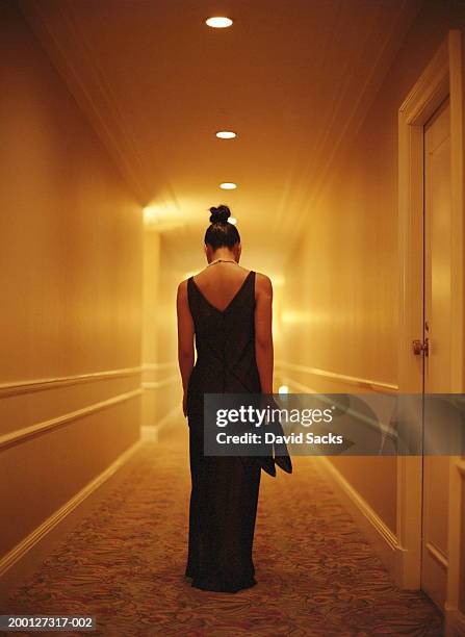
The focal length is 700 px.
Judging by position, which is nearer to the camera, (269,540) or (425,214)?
(425,214)

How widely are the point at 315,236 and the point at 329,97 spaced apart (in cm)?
289

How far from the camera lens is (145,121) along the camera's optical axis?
468cm

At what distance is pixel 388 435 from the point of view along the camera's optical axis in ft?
12.1

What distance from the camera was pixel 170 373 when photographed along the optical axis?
34.9 feet

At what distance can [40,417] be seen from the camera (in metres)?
3.50

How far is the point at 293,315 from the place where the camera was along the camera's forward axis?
9680 mm

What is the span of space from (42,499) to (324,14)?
108 inches

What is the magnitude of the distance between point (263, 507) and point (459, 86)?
3.19 m

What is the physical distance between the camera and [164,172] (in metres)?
5.99

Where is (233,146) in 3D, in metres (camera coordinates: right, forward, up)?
(0.01, 5.32, 1.31)

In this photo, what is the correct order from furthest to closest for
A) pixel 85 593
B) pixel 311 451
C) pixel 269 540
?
pixel 311 451 → pixel 269 540 → pixel 85 593

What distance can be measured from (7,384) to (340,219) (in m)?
3.15

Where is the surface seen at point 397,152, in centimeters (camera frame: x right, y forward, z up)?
(82, 346, 82)

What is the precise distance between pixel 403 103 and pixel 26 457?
242 cm

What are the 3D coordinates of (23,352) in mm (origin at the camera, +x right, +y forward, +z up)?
(-969, 3248, -157)

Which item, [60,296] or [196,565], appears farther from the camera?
[60,296]

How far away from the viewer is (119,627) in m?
2.59

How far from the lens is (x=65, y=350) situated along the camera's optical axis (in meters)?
4.01

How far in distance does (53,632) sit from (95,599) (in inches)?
14.0

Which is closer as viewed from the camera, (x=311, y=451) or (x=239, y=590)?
(x=239, y=590)

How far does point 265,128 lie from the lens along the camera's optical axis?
490 cm

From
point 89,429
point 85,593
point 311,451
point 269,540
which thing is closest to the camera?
point 85,593
